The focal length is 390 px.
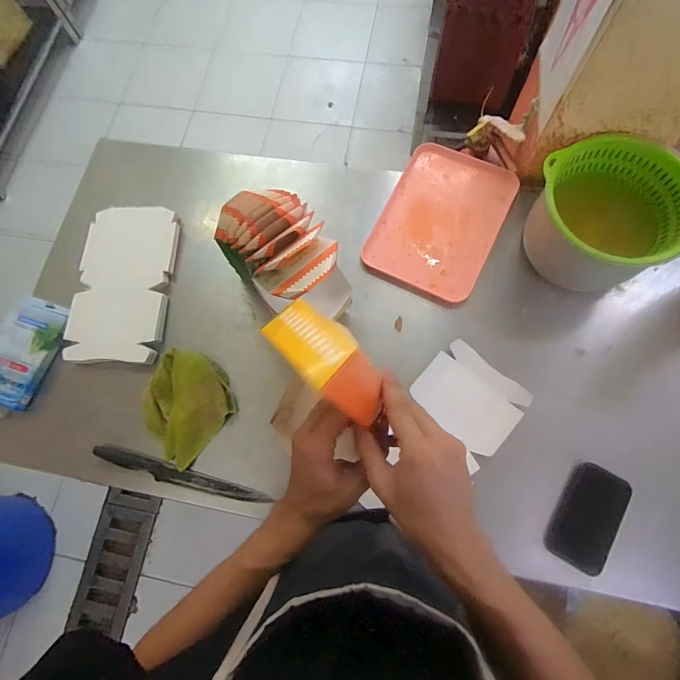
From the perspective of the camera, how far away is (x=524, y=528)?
63.7 centimetres

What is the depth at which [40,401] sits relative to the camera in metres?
0.74

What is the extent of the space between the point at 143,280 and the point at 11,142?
1846 millimetres

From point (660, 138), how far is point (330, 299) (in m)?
0.60

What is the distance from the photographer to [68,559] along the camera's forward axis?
4.944 feet

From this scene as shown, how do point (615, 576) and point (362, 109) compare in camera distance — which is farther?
point (362, 109)

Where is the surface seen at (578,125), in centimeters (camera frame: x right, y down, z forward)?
(39.4, -35.5, 64.9)

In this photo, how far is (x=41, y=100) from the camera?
6.610 feet

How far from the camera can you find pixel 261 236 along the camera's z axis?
466 mm

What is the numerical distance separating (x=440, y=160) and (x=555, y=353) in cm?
45.2

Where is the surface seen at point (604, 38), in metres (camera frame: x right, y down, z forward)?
(0.351, -0.401, 0.521)

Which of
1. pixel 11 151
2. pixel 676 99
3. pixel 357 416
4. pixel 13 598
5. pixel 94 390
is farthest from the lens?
pixel 11 151

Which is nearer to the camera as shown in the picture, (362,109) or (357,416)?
(357,416)

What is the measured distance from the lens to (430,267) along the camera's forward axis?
752mm

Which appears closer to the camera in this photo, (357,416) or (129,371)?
(357,416)

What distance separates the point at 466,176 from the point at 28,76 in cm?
246.5

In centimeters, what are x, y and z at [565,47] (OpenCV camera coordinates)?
(37.1, -48.1, 64.6)

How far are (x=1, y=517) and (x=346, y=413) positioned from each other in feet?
5.61

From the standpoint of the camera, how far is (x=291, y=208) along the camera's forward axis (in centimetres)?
47.9

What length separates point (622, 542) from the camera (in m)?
0.61

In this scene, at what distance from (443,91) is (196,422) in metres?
1.70

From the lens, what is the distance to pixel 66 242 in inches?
32.75

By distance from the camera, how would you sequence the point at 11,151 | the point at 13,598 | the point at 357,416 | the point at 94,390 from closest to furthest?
the point at 357,416 → the point at 94,390 → the point at 13,598 → the point at 11,151
